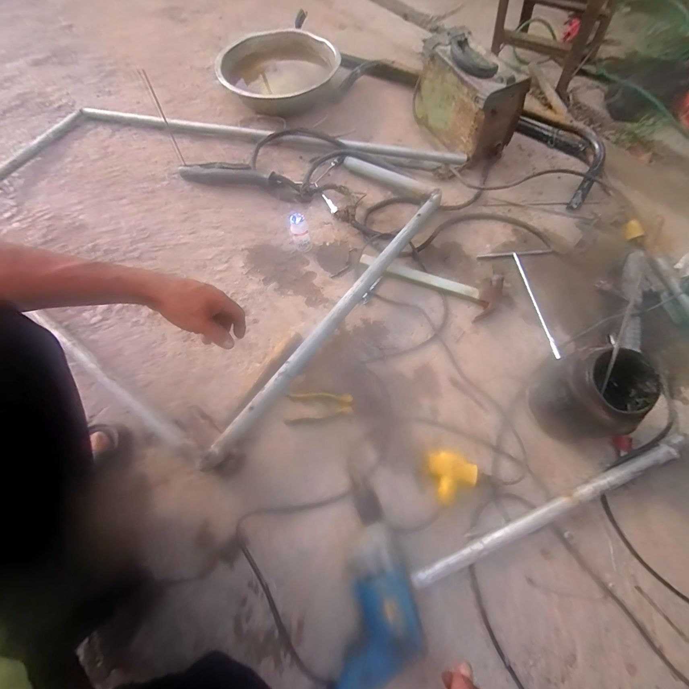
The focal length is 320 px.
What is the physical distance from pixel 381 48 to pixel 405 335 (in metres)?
1.412

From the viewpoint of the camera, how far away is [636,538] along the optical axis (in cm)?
55.1

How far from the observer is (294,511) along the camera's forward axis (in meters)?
0.575

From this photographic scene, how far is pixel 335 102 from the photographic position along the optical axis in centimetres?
113.1

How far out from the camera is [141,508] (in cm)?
59.3

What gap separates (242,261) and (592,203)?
0.933 m

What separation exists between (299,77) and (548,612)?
1.612 m

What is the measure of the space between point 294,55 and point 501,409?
4.374 feet

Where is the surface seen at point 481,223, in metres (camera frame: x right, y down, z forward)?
(0.361, -0.319, 0.850)

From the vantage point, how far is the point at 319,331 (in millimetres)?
649

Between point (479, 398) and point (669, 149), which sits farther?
point (669, 149)

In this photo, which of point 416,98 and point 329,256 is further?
point 416,98

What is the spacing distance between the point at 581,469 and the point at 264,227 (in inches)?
35.23

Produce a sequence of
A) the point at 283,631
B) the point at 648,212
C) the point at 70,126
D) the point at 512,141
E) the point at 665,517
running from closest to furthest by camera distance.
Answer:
1. the point at 283,631
2. the point at 665,517
3. the point at 648,212
4. the point at 512,141
5. the point at 70,126

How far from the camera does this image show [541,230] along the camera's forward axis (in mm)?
835

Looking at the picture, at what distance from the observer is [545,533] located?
0.569 metres

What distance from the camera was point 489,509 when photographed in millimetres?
568

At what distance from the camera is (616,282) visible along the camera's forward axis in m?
0.738

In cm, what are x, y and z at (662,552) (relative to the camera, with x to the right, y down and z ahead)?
(53.4, 34.9, 54.0)

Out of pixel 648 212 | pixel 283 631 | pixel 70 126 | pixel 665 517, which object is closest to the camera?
pixel 283 631

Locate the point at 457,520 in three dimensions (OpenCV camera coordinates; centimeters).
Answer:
(19.8, 30.7, 56.2)

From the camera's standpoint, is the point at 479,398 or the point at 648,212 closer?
the point at 479,398

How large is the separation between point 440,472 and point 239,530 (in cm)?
36.4
